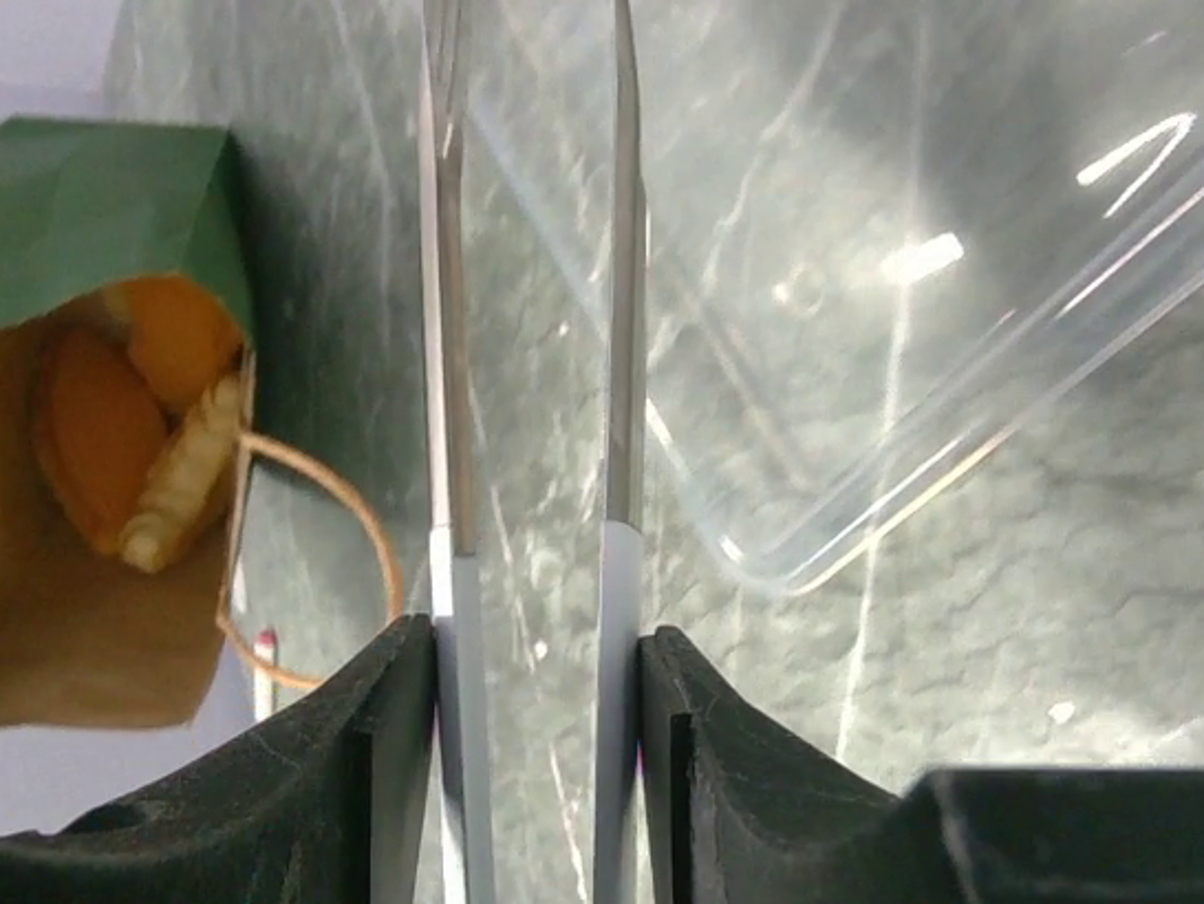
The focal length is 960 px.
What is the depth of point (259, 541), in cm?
65.6
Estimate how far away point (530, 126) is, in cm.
29.0
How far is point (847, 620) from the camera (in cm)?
22.7
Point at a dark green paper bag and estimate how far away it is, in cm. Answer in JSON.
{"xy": [65, 208], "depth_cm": 35.9}
